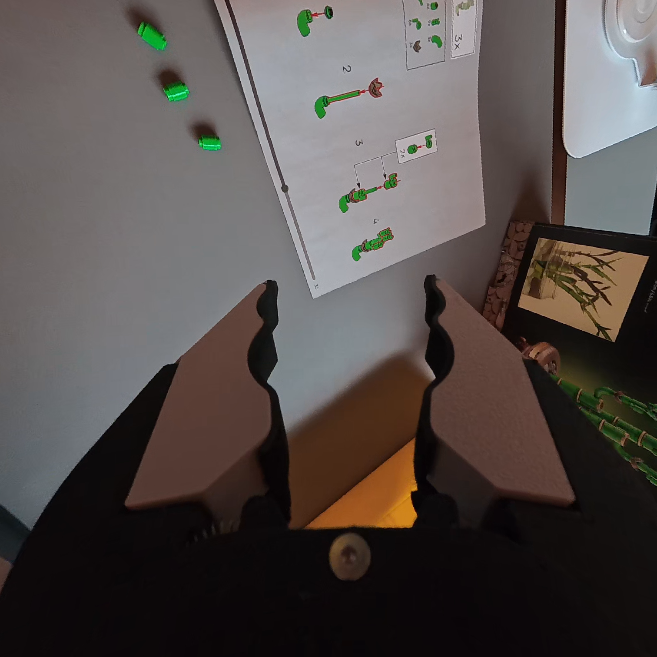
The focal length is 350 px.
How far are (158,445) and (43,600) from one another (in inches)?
1.01

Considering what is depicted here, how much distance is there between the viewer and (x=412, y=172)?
0.858ft

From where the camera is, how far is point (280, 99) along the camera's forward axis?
0.211 metres

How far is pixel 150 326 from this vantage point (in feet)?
0.780

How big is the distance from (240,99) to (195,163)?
1.81 inches

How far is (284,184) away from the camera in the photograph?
23.3 centimetres

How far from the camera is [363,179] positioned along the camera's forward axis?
251mm

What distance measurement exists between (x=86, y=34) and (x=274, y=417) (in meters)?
0.216

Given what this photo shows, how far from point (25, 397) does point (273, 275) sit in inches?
6.49

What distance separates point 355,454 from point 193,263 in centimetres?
23.6

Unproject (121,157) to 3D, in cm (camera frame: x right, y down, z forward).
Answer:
(-11.2, -9.4, 19.8)

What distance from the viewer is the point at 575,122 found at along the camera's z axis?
297mm

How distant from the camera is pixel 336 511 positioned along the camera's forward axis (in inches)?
14.01

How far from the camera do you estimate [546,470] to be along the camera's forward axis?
0.209ft

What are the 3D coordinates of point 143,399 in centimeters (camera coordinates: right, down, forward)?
(-4.2, 1.6, 8.6)

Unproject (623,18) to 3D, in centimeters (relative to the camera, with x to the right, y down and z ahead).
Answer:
(24.9, -26.3, 26.3)

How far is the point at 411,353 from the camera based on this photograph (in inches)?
13.12
